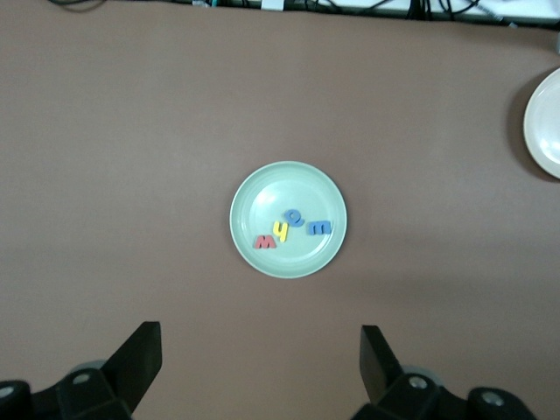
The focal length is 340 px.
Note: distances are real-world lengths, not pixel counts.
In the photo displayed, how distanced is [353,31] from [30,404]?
649 millimetres

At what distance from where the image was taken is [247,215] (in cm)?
60.0

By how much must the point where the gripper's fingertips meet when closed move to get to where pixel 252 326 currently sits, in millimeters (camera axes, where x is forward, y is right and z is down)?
(451, -45, 143)

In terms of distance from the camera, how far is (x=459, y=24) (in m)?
0.580

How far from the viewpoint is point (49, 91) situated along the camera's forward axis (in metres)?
0.617

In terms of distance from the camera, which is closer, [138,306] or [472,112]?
[472,112]

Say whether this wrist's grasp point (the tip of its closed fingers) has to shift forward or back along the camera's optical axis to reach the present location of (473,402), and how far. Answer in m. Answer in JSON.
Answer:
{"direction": "back", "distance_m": 0.069}

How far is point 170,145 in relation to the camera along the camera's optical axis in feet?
2.001

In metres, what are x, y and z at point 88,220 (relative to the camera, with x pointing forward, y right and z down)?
(0.621, -0.358, 0.012)

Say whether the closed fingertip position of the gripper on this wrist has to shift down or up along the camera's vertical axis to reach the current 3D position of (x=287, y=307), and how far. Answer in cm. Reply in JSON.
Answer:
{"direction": "down", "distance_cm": 10.7}

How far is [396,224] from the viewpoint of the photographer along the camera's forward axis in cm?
59.7

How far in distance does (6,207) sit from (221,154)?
41.8cm

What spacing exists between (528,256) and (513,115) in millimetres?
247

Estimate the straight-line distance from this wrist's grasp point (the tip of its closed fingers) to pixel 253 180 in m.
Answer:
0.442

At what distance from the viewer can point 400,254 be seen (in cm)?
59.8

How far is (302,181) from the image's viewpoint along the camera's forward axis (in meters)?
0.593

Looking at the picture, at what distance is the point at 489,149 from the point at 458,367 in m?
0.391

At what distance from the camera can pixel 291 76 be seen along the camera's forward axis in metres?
0.596

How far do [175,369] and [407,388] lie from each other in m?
0.621

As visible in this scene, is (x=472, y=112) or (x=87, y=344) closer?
(x=472, y=112)

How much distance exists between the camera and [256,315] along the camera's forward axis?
0.614 metres

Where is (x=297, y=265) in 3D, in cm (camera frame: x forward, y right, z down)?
(59.5, 2.7, 9.1)

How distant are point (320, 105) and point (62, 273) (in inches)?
22.28

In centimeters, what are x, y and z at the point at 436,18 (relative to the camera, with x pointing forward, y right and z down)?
(58.6, 26.8, -34.0)
